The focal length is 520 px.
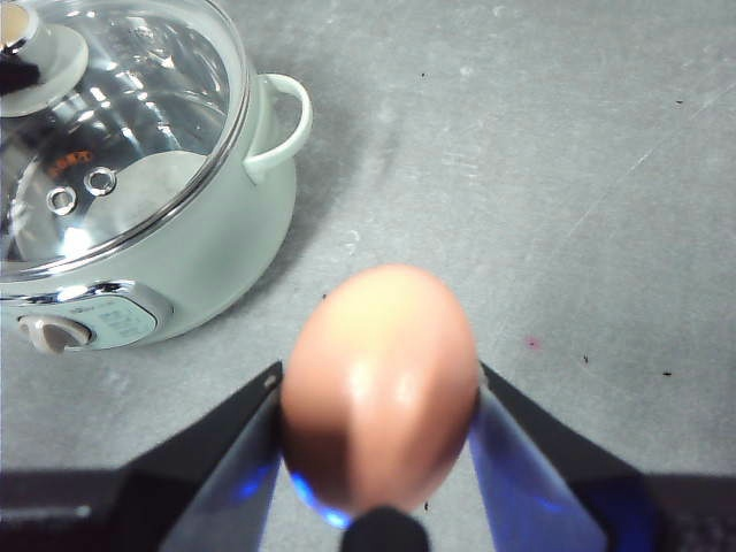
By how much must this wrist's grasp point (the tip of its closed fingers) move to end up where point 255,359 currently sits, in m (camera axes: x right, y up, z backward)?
(-0.091, -0.038, -0.257)

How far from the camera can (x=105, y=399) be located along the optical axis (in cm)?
38.7

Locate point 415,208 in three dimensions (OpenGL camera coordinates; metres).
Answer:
(0.032, 0.055, -0.434)

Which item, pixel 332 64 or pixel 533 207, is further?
pixel 332 64

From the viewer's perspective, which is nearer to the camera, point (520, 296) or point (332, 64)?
point (520, 296)

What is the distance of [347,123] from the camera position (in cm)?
47.9

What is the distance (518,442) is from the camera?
0.093 metres

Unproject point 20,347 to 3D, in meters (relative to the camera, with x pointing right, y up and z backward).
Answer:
(-0.282, -0.058, -0.411)

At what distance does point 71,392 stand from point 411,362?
1.259 ft

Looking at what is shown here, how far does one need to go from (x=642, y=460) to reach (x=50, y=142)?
494 mm

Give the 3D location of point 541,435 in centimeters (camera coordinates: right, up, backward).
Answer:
(2.9, -2.9, -9.2)

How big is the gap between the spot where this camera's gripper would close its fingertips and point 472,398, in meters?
0.031

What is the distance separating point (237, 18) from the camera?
55.2 centimetres

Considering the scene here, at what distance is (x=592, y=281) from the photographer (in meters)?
0.392

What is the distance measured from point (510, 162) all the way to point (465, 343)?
1.195ft

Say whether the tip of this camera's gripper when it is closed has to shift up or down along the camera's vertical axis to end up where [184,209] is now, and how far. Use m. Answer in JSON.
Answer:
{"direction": "up", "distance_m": 0.062}

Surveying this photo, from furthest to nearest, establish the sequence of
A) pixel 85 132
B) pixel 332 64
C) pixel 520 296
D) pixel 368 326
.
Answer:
pixel 332 64, pixel 85 132, pixel 520 296, pixel 368 326

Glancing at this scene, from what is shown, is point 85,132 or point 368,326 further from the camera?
point 85,132

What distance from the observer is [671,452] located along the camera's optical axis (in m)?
0.338

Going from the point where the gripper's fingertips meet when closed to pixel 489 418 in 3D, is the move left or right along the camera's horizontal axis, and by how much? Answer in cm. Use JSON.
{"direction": "right", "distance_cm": 2.3}

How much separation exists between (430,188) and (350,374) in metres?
0.360

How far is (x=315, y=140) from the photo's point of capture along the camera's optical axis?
473mm

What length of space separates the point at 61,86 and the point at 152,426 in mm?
231

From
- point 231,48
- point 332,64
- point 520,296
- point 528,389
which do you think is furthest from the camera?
point 332,64

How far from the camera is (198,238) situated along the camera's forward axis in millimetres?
311

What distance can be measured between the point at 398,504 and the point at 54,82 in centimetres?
30.9

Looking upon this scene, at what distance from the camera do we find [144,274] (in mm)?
303
